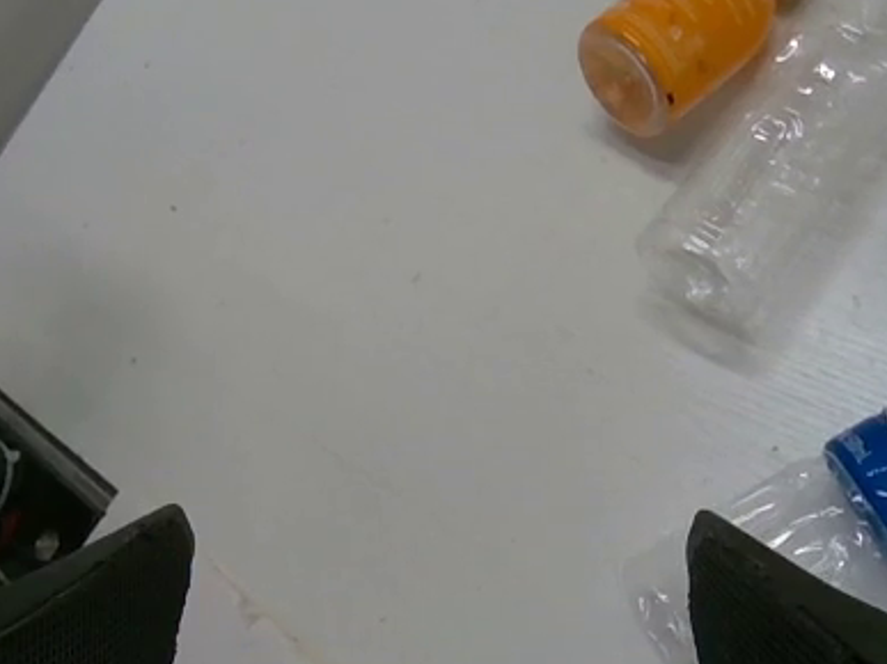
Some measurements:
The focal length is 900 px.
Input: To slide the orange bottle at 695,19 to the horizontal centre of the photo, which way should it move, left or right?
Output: left
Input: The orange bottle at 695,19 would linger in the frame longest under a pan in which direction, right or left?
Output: right
